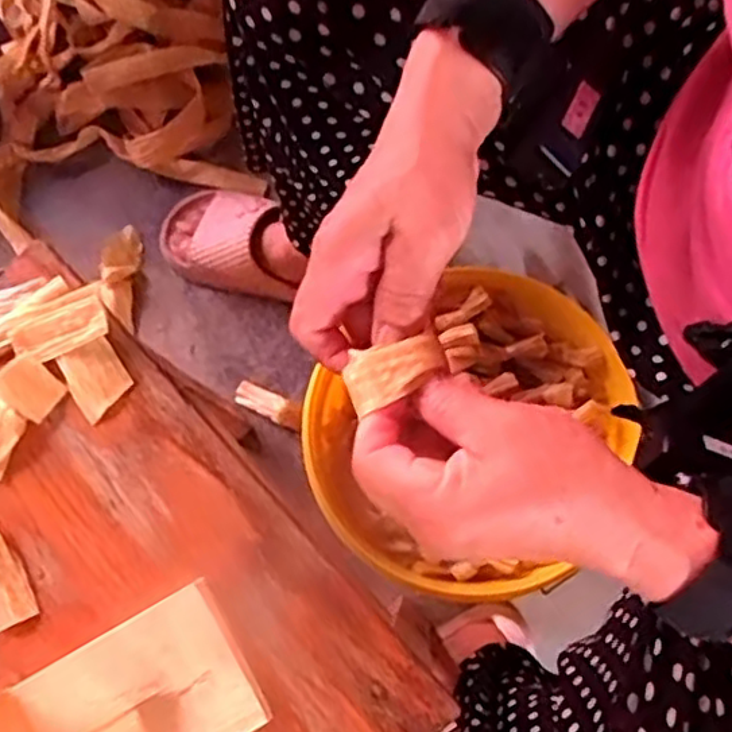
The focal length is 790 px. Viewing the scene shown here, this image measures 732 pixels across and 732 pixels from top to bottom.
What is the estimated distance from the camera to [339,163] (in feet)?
1.918

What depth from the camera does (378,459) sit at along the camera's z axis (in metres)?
0.319

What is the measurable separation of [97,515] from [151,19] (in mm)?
661

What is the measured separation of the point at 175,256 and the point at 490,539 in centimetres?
63.3

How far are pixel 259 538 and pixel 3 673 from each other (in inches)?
5.61

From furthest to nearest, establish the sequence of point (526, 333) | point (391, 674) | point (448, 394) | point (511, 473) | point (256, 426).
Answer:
point (256, 426) → point (526, 333) → point (391, 674) → point (448, 394) → point (511, 473)

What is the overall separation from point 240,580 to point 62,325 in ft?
0.538

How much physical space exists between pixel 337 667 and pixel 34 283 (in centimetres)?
26.2

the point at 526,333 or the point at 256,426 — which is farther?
the point at 256,426

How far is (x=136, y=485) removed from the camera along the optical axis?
41.6cm

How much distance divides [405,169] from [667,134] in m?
0.188

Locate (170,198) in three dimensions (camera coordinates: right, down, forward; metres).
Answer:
(-0.220, -0.188, 0.897)

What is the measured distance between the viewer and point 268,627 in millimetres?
401

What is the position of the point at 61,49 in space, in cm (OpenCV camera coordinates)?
(-34.8, -36.2, 91.6)

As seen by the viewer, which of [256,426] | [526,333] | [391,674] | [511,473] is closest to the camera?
[511,473]

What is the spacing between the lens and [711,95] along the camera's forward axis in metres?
0.399

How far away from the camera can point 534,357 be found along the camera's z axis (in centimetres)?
63.6

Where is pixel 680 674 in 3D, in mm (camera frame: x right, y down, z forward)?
(157, 155, 390)

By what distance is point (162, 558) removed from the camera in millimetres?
408

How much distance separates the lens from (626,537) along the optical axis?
295 mm

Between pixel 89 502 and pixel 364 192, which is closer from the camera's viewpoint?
pixel 364 192

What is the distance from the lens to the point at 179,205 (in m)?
0.857

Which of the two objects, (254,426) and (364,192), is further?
(254,426)
